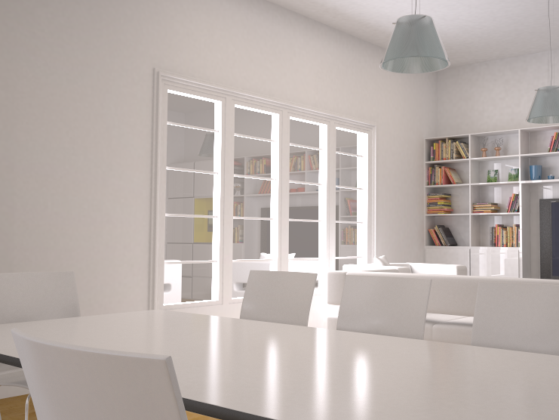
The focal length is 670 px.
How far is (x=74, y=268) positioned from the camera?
5.09 meters

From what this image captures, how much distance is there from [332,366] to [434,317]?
3.12m

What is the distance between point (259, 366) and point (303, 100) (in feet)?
17.7

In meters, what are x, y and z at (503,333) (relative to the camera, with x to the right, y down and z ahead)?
(0.92, 0.50, 2.70)

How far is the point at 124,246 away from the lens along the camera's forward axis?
542 cm

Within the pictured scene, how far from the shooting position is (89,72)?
5.21m

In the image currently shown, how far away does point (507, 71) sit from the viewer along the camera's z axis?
8666 mm

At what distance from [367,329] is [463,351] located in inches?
35.3

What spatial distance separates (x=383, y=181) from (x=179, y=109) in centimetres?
324

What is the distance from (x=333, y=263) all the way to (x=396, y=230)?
1.36m

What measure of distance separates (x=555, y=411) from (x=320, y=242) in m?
5.91

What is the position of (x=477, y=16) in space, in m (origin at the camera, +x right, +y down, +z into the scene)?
(2.14, -2.08, 7.09)

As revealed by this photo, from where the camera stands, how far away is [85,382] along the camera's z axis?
1.12 meters

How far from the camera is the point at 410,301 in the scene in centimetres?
303

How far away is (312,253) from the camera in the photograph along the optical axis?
286 inches

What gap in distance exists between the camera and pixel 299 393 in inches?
65.3

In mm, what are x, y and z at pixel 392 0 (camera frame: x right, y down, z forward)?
(1139, -2107, 6652)

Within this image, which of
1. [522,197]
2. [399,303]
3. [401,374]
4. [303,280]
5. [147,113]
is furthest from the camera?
[522,197]

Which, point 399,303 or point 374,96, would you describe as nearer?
point 399,303

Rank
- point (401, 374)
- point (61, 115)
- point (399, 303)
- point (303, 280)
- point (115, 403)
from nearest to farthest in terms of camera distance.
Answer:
point (115, 403) < point (401, 374) < point (399, 303) < point (303, 280) < point (61, 115)

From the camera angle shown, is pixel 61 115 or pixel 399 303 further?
pixel 61 115

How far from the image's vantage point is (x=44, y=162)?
4931 millimetres
